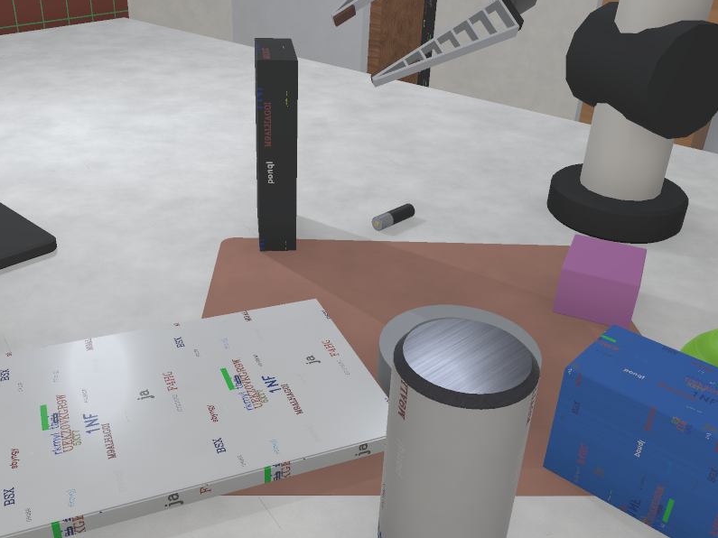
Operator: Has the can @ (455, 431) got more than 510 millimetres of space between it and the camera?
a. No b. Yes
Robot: a.
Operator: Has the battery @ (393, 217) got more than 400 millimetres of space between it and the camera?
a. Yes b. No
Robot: a.
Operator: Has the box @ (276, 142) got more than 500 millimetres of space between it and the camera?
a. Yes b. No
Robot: a.
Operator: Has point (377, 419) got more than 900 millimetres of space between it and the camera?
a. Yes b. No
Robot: b.
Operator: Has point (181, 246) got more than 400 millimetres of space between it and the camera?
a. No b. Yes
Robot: b.
